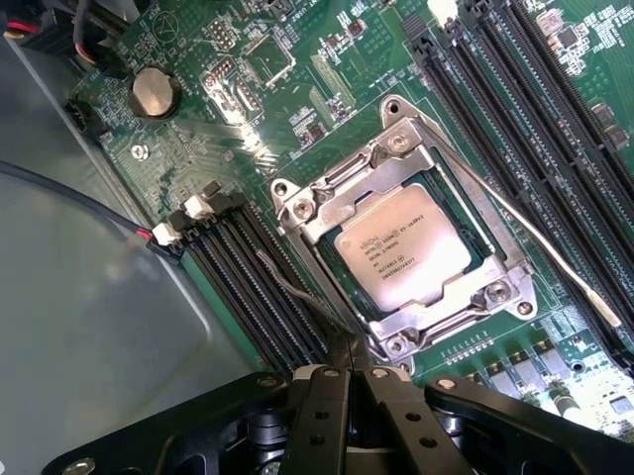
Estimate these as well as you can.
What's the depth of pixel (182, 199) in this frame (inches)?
7.0 in.
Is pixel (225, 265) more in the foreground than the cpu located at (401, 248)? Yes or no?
No.
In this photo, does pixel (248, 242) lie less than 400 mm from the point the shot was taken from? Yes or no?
Yes.
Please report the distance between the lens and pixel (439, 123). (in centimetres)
14.5 cm.
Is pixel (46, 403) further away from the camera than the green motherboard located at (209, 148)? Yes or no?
No.
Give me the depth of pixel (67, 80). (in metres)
0.180 m.
